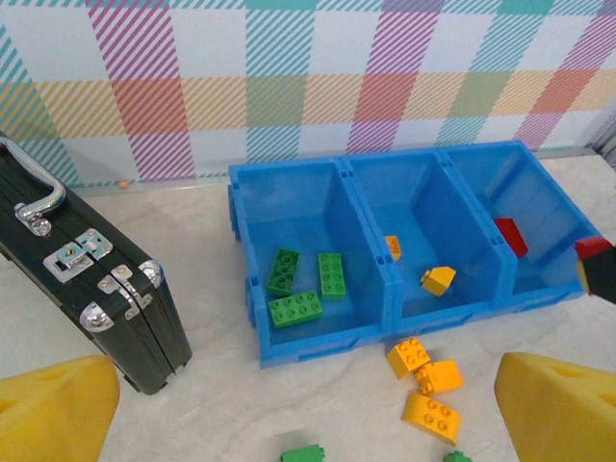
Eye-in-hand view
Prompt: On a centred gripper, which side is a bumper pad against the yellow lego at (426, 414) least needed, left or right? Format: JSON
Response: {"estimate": "left"}

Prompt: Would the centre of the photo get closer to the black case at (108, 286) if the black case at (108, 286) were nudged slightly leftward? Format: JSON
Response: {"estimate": "no"}

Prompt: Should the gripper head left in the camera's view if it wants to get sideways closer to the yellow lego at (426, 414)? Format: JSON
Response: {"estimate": "no"}

